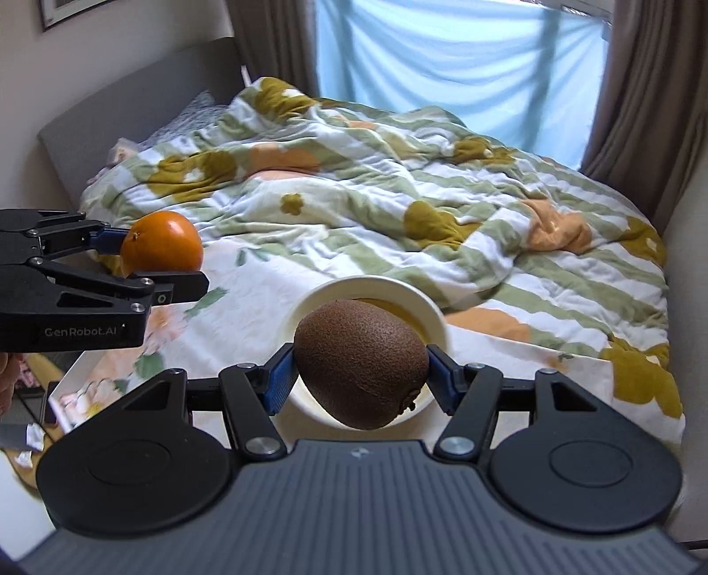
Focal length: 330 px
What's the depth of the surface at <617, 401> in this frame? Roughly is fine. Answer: 39 centimetres
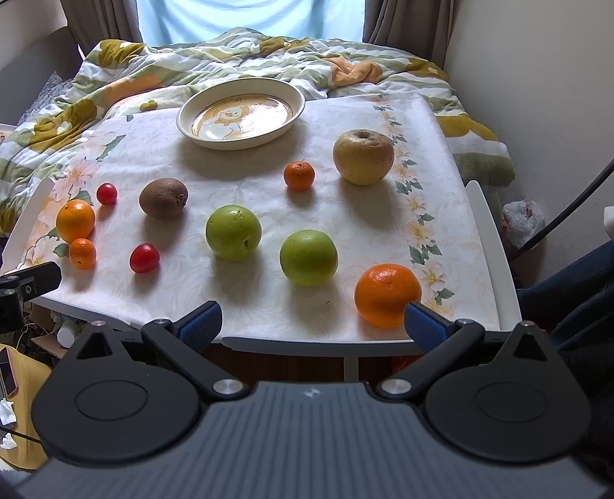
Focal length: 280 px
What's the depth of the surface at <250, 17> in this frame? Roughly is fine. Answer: 119 centimetres
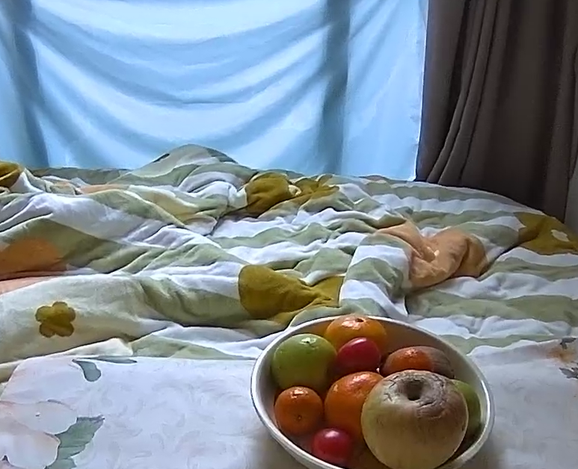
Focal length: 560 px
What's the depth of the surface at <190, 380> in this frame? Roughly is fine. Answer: 46 centimetres
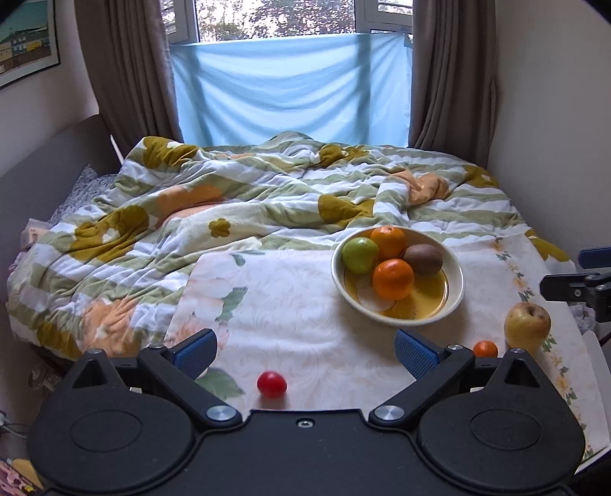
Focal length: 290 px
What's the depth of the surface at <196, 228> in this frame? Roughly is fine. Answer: 77 centimetres
